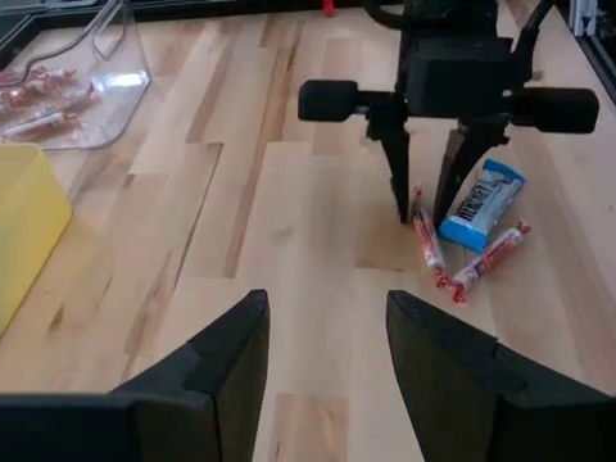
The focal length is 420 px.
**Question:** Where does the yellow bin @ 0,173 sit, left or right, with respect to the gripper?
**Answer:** left

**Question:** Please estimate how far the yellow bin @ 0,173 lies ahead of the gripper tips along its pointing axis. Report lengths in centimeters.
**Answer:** 26.2

